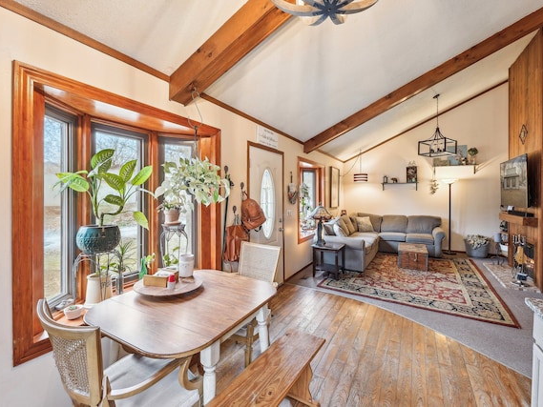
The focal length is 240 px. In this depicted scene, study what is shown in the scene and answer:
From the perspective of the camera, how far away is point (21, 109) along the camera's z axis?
1.25m

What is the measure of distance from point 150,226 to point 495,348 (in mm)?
3289

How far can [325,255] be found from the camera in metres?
4.39

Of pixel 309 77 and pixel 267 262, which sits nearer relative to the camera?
pixel 267 262

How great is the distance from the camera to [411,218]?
6050mm

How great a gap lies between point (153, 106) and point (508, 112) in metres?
6.84

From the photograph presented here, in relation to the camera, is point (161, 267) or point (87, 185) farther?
point (161, 267)

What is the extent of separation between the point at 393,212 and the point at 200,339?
21.4 ft

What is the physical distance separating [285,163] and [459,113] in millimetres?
4857

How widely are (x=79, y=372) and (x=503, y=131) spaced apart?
301 inches

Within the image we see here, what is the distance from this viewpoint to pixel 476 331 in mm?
2438

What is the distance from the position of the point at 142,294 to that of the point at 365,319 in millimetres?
2331

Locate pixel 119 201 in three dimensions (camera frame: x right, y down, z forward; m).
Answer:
(-1.00, -0.01, 1.65)

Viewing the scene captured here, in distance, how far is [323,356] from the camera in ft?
6.89

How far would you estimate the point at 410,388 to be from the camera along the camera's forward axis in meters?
1.74

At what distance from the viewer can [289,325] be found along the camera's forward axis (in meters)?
2.61

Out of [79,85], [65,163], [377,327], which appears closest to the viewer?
[79,85]

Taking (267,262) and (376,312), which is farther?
(376,312)

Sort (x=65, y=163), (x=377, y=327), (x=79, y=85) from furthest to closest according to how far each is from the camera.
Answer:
(x=377, y=327), (x=65, y=163), (x=79, y=85)

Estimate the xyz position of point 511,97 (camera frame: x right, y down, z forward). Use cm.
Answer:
(461, -203, 456)

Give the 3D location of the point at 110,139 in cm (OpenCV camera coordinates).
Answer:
(-129, -51, 200)

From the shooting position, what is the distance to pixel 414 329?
2.51m

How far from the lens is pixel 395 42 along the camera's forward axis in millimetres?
2483
